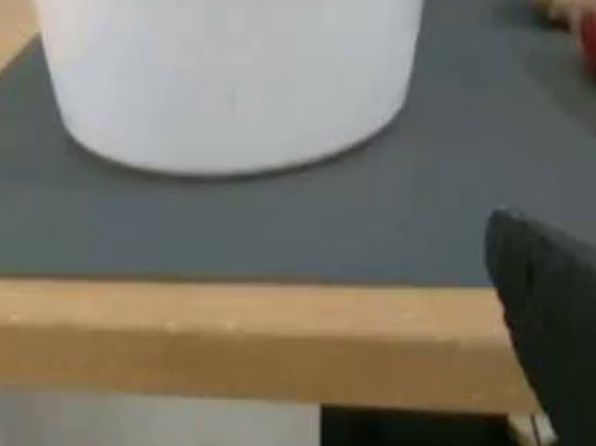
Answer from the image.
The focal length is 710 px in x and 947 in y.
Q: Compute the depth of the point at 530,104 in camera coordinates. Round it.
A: Looks like 39 cm.
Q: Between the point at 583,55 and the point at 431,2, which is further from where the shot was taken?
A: The point at 431,2 is deeper.
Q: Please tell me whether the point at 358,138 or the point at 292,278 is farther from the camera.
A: The point at 358,138 is further.
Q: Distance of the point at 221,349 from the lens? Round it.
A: Its depth is about 25 cm.
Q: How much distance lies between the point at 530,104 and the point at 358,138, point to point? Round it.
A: Best guess: 10 cm.
